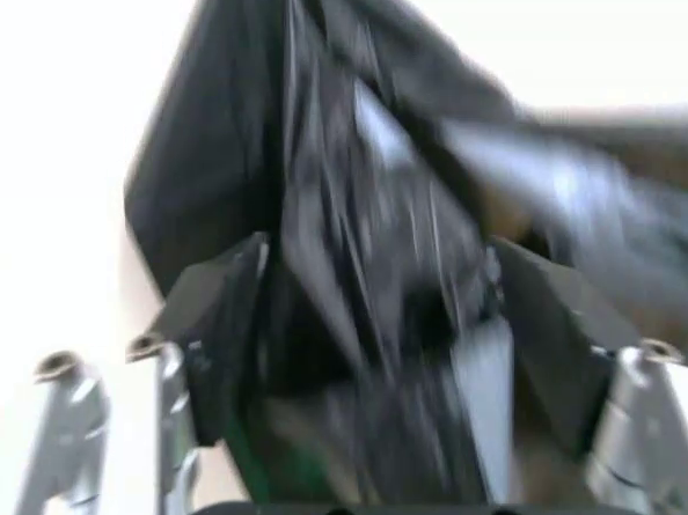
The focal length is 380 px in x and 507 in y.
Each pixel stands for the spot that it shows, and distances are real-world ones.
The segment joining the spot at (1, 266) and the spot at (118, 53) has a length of 13.6 cm.
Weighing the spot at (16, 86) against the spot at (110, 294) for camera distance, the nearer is the spot at (16, 86).
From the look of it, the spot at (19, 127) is 24.3 cm from the camera.
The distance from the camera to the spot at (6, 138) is 24.1 cm.
